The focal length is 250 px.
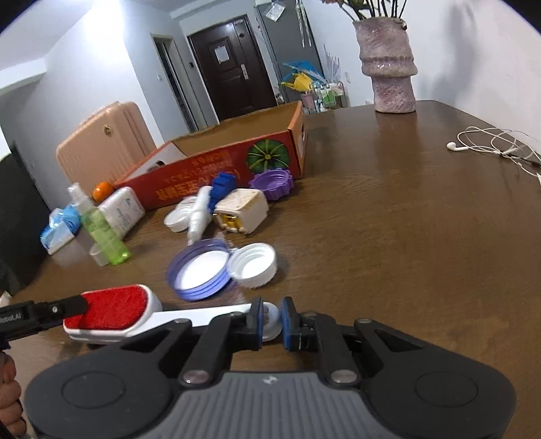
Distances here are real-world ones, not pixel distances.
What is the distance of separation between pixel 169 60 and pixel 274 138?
408.4cm

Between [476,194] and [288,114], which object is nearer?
[476,194]

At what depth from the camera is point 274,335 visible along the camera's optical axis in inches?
6.32

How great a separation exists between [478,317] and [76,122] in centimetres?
381.6

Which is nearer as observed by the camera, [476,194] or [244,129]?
[476,194]

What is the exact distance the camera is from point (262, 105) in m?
4.301

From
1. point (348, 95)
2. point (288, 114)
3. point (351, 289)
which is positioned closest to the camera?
point (351, 289)

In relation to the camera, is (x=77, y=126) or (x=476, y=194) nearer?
(x=476, y=194)

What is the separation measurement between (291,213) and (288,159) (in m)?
0.089

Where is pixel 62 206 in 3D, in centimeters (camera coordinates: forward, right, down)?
(307.0, -345.2, -59.8)

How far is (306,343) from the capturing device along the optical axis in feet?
0.320

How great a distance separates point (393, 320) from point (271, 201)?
207 mm

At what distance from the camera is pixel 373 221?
0.229m

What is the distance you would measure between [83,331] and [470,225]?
14.66 inches

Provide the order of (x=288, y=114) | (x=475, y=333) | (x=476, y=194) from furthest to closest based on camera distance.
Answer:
(x=288, y=114)
(x=476, y=194)
(x=475, y=333)

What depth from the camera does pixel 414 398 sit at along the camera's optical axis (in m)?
0.046

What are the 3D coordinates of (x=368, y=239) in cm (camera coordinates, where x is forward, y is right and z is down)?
(21.3, 8.7, -0.3)

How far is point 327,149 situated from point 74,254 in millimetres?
534

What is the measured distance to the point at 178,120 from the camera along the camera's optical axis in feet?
9.853

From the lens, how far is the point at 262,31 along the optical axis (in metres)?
2.152

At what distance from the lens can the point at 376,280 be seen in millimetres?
178

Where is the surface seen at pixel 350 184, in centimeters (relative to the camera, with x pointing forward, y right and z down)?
(29.0, 9.7, -7.0)

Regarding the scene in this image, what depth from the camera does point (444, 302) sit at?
14.3 centimetres
